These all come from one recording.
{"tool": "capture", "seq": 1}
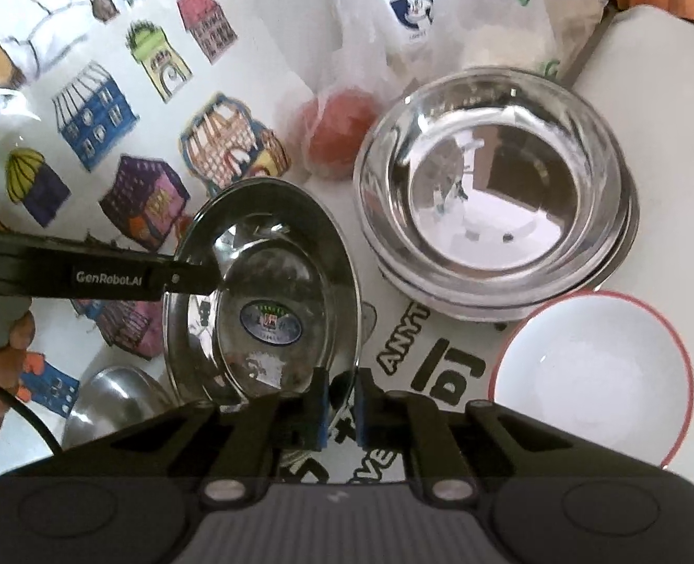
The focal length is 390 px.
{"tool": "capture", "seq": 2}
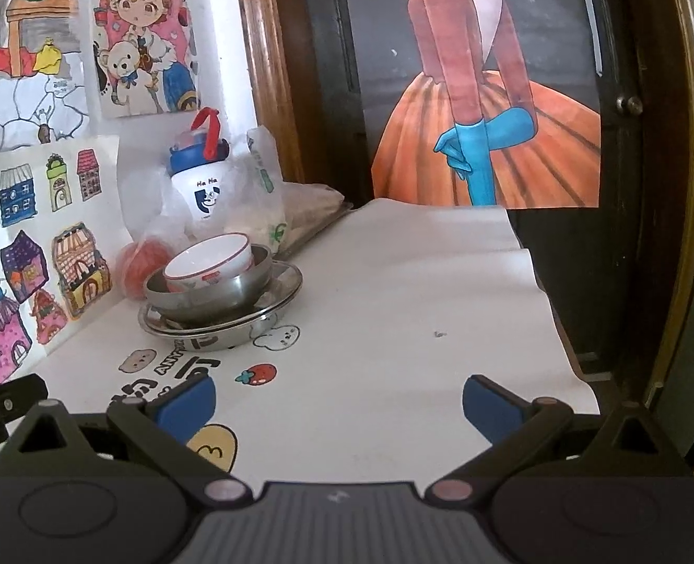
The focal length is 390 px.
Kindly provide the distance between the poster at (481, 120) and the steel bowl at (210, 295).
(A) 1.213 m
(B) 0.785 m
B
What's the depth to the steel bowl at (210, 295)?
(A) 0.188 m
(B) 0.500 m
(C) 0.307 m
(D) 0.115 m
C
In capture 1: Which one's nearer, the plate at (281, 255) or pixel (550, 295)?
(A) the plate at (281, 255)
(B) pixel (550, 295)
B
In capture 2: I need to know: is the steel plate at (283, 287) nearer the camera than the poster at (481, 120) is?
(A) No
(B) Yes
B
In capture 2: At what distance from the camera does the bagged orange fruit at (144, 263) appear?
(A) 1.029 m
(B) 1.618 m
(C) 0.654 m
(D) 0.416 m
D
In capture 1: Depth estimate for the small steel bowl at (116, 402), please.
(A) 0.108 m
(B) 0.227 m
B
